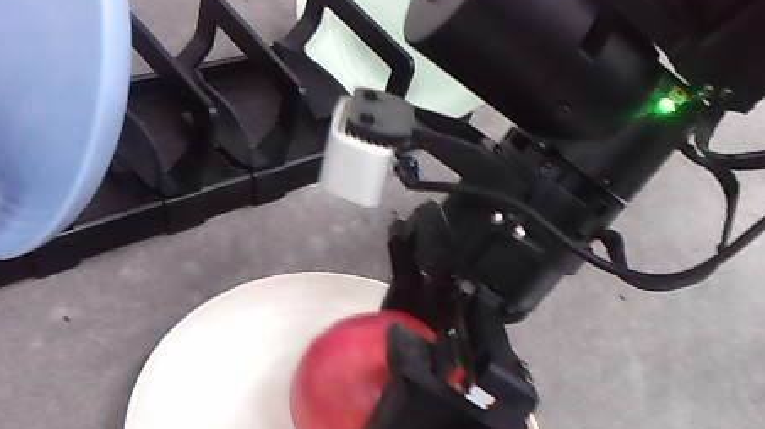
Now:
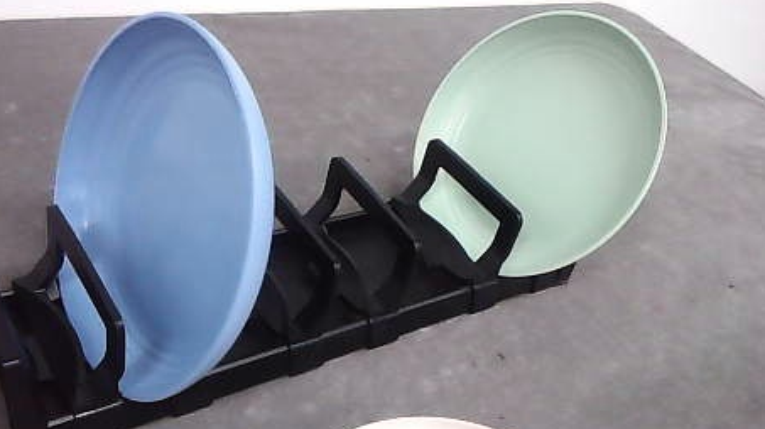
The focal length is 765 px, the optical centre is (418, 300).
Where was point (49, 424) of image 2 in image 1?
out of view
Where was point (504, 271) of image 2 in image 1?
hidden
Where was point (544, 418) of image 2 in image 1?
hidden
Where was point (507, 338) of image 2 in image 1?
[401, 195]
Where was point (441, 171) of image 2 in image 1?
[328, 11]
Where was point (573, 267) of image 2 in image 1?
[468, 120]
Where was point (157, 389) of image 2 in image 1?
[12, 245]
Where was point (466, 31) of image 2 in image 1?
out of view
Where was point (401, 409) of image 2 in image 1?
[291, 267]
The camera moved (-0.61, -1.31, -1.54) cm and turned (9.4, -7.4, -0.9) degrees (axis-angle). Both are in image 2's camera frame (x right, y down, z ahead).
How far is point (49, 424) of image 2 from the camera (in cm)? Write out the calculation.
Match in image 1: out of view, so can't triangulate
Estimated depth ≈ 38.9 cm
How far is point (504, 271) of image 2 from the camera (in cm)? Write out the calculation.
Match in image 1: hidden, so can't triangulate
Estimated depth ≈ 55.1 cm
